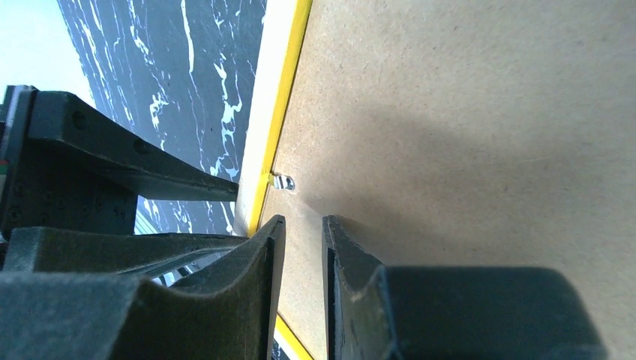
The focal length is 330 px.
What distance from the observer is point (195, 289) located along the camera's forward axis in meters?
0.064

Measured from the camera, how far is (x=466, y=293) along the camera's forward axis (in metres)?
0.032

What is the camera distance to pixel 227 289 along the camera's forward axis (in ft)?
0.209

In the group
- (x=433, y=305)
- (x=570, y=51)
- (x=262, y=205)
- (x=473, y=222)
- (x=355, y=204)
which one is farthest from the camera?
(x=262, y=205)

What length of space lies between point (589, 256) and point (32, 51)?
0.628 m

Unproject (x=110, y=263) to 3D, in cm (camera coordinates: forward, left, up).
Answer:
(14.1, 9.1, -3.5)

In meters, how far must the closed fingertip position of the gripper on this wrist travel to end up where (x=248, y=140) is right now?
0.052

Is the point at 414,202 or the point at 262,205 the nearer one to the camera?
the point at 414,202

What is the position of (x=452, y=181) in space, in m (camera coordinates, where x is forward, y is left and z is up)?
(0.104, -0.043, 0.001)

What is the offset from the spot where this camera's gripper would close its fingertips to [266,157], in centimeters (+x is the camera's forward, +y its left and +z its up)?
(1.7, 1.9, 3.1)

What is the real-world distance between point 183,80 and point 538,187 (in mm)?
233

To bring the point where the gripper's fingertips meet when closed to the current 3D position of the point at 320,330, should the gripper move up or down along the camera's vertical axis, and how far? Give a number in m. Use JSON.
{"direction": "down", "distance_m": 0.075}

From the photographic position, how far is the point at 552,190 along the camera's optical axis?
8.6cm

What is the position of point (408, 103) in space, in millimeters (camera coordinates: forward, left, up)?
(104, -29, 26)

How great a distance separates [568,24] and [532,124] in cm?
2.3

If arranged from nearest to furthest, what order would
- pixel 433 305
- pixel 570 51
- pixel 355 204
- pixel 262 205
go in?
pixel 433 305, pixel 570 51, pixel 355 204, pixel 262 205

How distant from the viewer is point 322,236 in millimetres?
159

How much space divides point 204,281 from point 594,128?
0.318 ft

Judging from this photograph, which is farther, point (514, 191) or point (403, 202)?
point (403, 202)

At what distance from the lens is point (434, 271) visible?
0.112 ft

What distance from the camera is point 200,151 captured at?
0.863ft

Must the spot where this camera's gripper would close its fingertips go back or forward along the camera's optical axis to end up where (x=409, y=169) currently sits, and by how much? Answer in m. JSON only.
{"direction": "back", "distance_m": 0.035}

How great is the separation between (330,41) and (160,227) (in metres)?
0.441

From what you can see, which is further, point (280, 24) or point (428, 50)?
point (280, 24)

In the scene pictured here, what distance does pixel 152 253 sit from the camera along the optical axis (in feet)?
0.522

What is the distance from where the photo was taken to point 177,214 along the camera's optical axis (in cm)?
38.2

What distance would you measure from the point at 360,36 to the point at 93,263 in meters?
0.138
